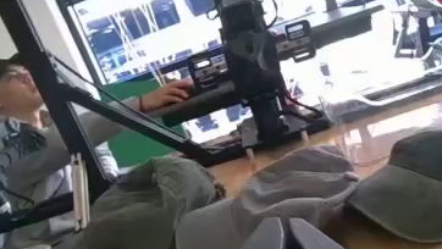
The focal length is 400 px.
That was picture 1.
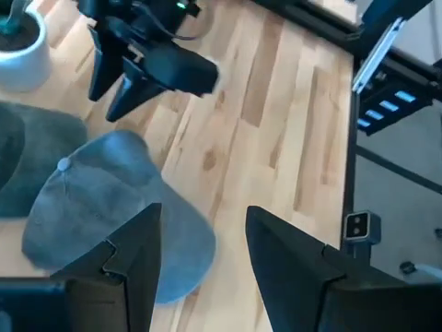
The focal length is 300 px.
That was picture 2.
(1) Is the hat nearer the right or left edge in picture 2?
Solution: left
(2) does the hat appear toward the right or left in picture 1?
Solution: right
